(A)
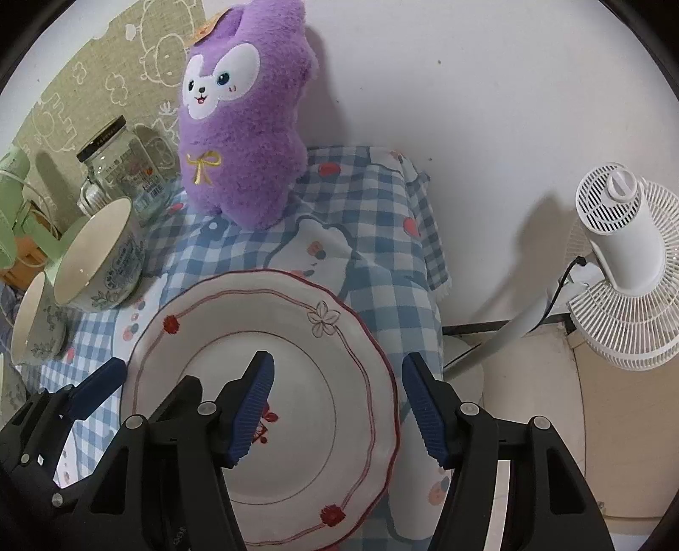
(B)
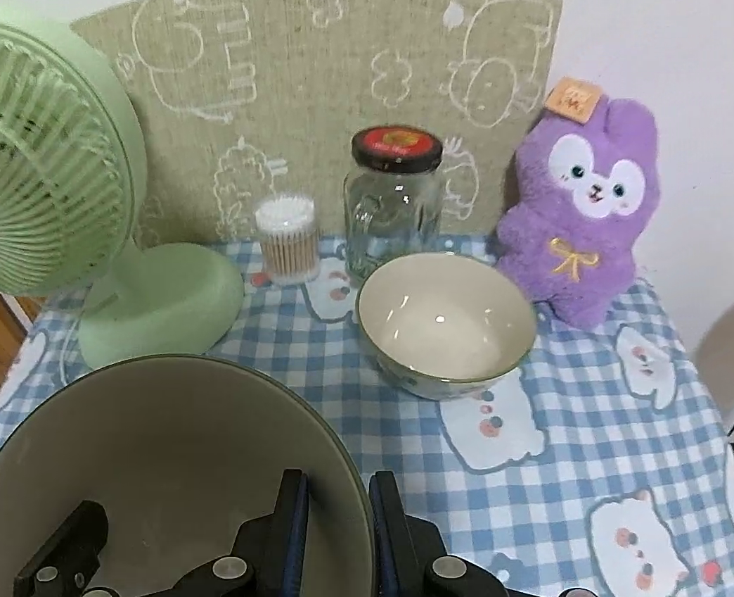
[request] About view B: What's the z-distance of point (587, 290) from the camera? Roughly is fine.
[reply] 0.35m from the camera.
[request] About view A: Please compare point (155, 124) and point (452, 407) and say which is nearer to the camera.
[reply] It looks like point (452, 407) is nearer.
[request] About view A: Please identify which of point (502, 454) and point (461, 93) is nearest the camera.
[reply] Point (502, 454), it seems.
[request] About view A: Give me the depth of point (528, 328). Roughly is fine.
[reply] Point (528, 328) sits about 0.36m away.
